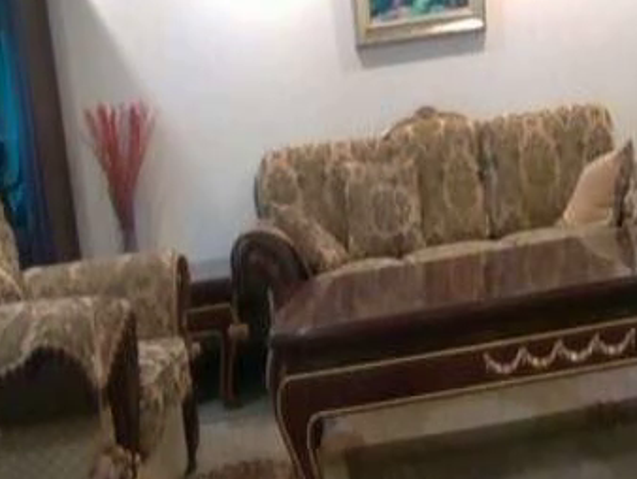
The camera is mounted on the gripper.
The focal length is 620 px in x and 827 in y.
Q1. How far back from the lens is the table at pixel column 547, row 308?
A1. about 172.1 cm

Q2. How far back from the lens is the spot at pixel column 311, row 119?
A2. about 370.8 cm

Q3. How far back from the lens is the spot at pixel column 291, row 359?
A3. about 171.9 cm

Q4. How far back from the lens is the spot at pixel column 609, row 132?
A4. about 341.7 cm

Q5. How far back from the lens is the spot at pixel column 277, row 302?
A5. about 277.5 cm

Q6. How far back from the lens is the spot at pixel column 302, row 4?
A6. about 368.0 cm

